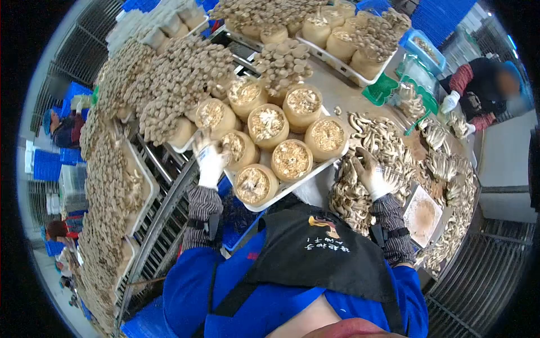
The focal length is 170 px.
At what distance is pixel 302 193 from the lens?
0.674 meters

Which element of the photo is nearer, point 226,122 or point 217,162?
point 217,162

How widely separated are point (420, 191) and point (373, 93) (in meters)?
0.498

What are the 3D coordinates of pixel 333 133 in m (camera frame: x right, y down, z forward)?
(0.174, -0.114, 0.528)

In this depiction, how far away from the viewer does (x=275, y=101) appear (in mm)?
598

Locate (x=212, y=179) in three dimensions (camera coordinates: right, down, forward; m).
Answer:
(-0.183, 0.030, 0.444)

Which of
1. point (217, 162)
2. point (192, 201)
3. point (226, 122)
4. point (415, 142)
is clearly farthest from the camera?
point (415, 142)

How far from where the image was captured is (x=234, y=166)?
1.792 ft

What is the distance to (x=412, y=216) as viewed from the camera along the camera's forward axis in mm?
538

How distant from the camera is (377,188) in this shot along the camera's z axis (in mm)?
431

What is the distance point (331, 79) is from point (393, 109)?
0.348 m

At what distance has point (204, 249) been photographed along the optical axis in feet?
1.160

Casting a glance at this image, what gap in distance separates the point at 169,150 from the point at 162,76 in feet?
1.293

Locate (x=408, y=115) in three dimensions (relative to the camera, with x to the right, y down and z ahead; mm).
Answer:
(633, -262, 639)

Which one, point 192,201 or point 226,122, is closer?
point 192,201

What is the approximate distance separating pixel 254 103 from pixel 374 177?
1.436 ft

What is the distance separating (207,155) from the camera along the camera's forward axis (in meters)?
0.446

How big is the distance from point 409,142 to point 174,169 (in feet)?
5.655

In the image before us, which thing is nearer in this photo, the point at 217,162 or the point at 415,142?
the point at 217,162

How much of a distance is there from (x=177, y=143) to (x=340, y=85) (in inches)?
30.71

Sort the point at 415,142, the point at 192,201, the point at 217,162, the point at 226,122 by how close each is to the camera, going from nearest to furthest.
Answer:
1. the point at 192,201
2. the point at 217,162
3. the point at 226,122
4. the point at 415,142

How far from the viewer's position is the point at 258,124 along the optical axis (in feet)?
1.763

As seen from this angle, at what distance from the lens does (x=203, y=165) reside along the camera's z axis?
0.447 meters
